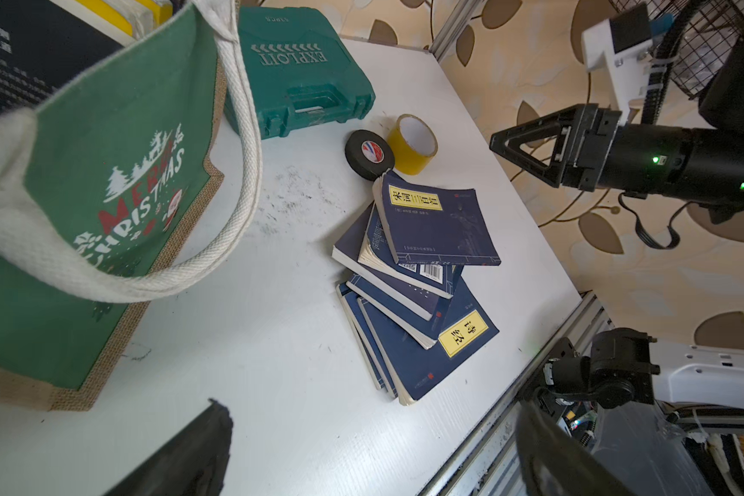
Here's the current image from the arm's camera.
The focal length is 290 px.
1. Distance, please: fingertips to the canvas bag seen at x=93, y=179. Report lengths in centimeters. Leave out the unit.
16.2
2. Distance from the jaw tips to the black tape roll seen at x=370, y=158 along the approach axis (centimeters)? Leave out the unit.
43.0
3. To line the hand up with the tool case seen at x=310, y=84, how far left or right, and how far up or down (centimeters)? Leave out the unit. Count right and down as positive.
[-9.3, -10.9]
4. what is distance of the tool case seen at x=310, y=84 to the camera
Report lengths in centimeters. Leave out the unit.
42.6
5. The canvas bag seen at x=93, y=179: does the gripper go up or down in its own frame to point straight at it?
up
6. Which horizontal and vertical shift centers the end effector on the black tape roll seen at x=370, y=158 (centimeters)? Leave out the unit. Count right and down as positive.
[-0.4, -1.0]
